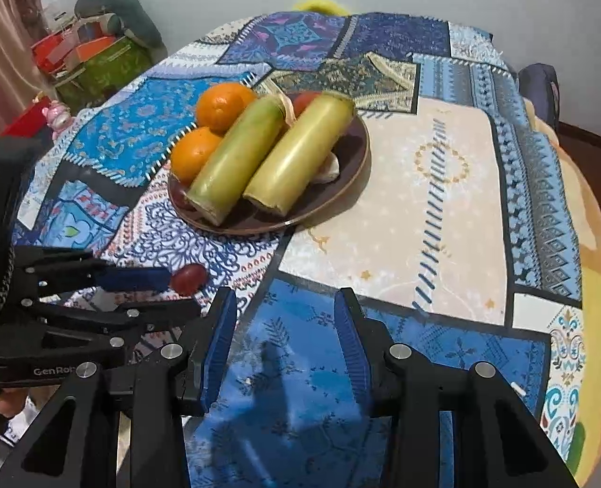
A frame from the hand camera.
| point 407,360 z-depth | 7 centimeters |
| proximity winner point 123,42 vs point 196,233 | point 196,233 |
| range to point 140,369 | 6 centimeters |
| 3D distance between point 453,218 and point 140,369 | 22 centimeters |
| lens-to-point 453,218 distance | 21 centimeters |
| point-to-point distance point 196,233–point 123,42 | 159 centimeters |
